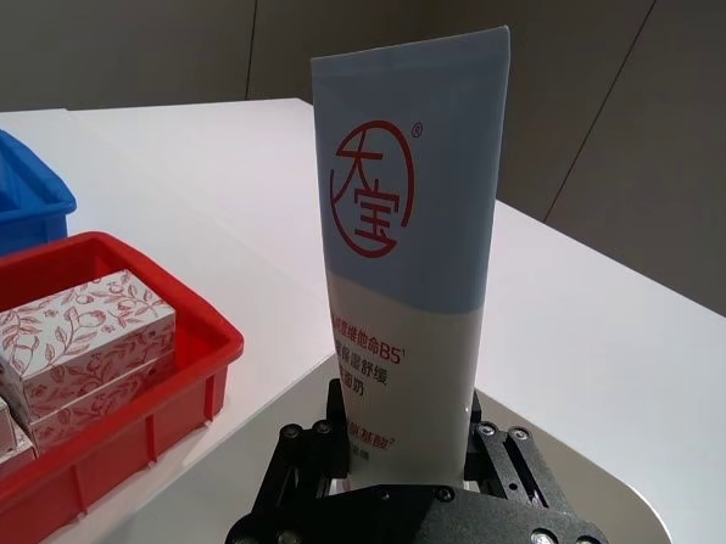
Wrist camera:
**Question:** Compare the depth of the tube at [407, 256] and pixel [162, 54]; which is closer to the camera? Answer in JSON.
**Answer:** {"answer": "tube at [407, 256]"}

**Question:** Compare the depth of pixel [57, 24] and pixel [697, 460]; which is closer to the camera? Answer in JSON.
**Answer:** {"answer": "pixel [697, 460]"}

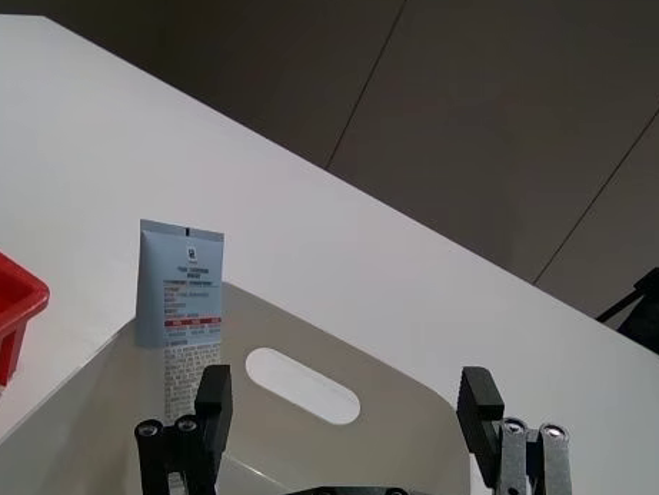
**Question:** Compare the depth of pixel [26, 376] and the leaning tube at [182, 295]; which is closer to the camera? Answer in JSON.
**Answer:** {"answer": "leaning tube at [182, 295]"}

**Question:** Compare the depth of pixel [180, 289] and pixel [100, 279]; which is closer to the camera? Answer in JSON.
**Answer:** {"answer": "pixel [180, 289]"}

